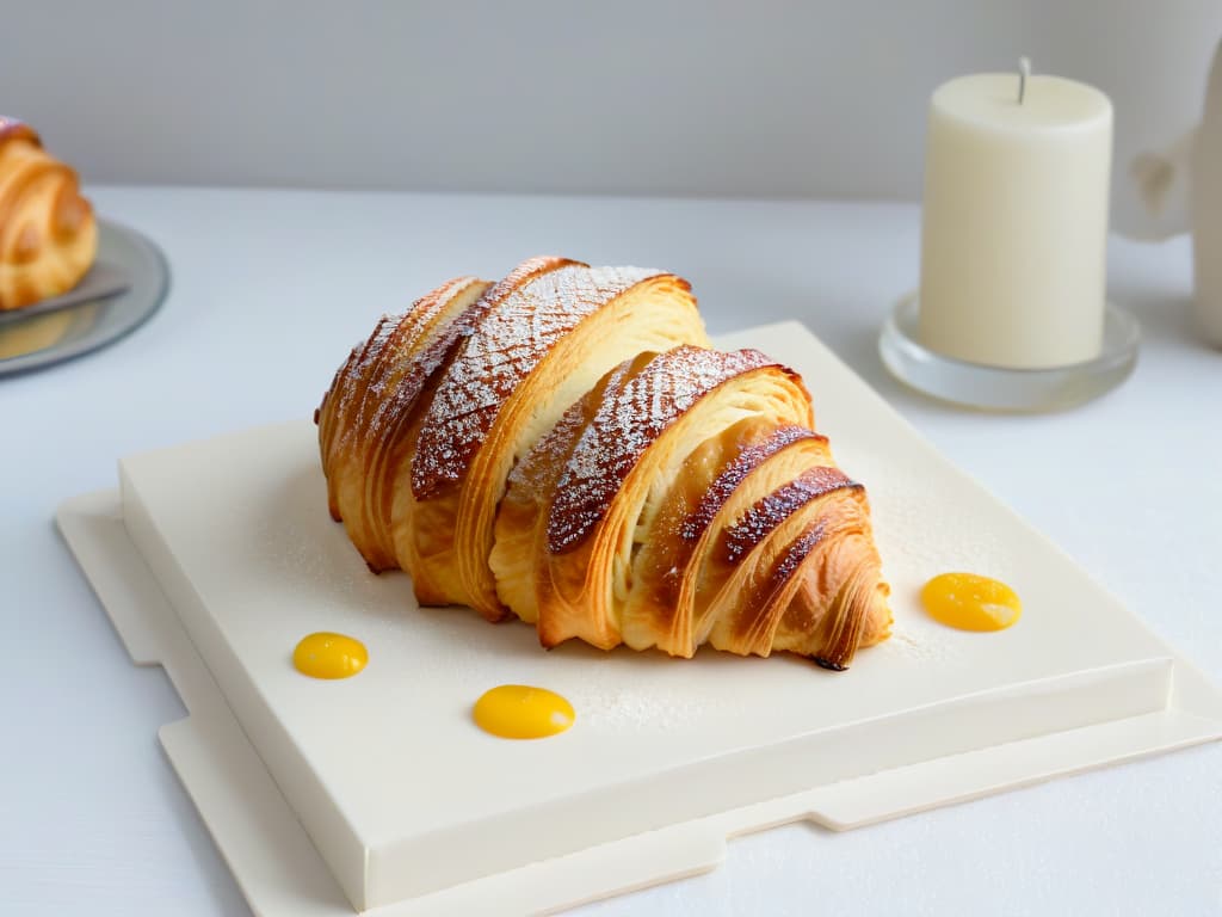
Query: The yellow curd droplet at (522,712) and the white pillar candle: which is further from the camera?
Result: white pillar candle
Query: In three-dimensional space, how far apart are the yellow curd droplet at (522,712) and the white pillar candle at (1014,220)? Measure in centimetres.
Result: 25.5
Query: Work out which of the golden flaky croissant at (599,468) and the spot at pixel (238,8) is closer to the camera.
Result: golden flaky croissant at (599,468)
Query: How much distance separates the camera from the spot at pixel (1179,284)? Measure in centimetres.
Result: 90.3
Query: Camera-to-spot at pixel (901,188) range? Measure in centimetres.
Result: 97.7
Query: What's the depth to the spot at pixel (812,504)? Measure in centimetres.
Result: 63.6
